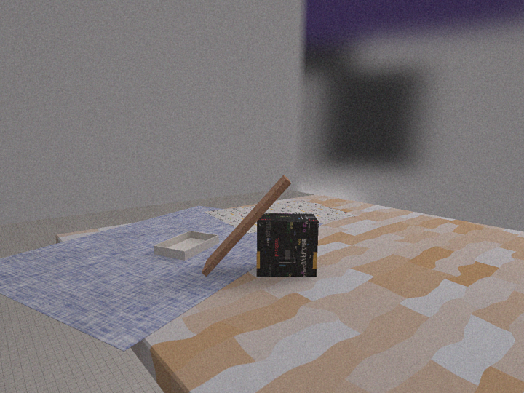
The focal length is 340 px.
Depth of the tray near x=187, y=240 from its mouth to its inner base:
1.2cm
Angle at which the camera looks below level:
10°
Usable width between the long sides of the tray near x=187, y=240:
5.6cm
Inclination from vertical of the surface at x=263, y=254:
0°
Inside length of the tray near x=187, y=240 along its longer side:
8.9cm
